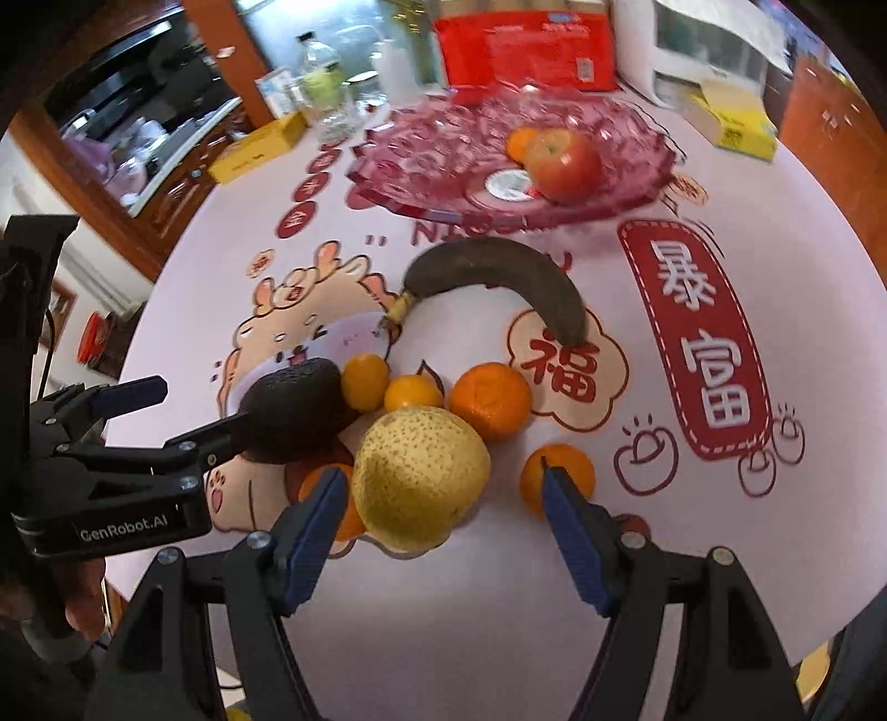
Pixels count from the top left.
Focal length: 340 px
**Tell me how far into the scene the yellow box near (275, 138) sits, measured from the camera. [cm] No need to be exact.**
42 cm.

**Looking at the yellow speckled pear near (420, 464), how wide is it in cm? No need to be exact.**
5 cm.

